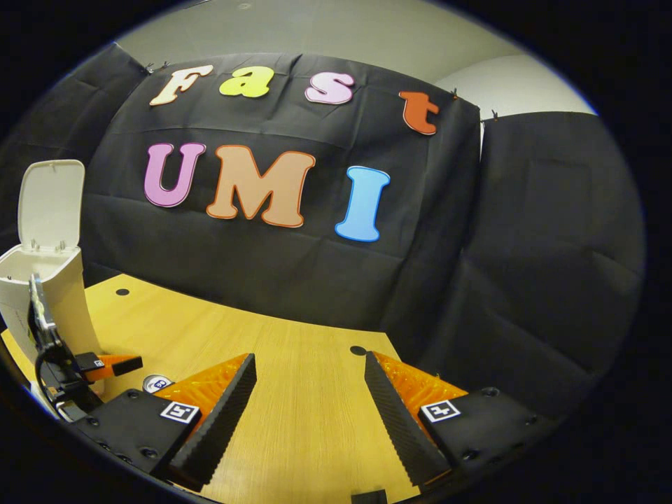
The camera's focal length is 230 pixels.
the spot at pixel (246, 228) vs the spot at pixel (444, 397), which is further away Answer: The spot at pixel (246, 228)
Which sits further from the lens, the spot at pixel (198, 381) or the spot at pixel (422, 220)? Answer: The spot at pixel (422, 220)
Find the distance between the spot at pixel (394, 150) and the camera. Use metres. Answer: 0.76 metres
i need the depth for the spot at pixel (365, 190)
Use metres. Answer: 0.76 metres
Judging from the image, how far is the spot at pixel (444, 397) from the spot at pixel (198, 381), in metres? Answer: 0.13 metres
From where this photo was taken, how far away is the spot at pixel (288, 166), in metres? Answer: 0.71 metres
